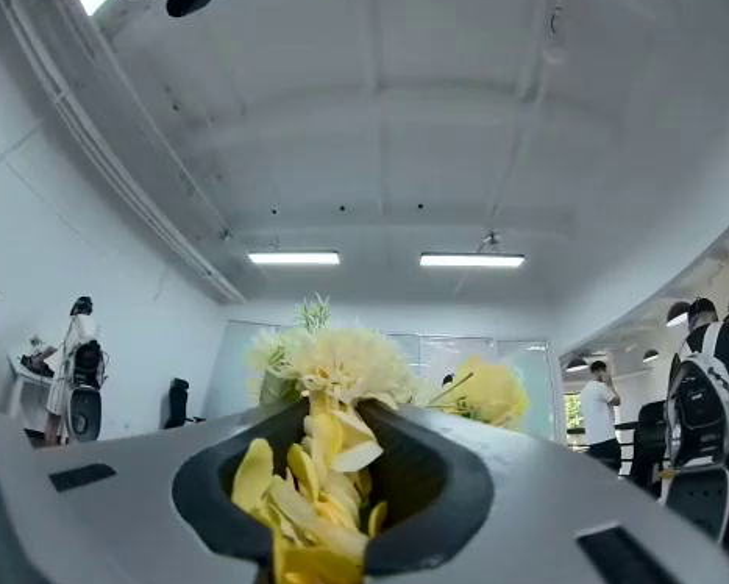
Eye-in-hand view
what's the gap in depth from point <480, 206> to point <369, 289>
approximately 0.97 m
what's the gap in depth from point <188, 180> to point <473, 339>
approximately 1.06 m
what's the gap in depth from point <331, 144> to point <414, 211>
approximately 0.89 m
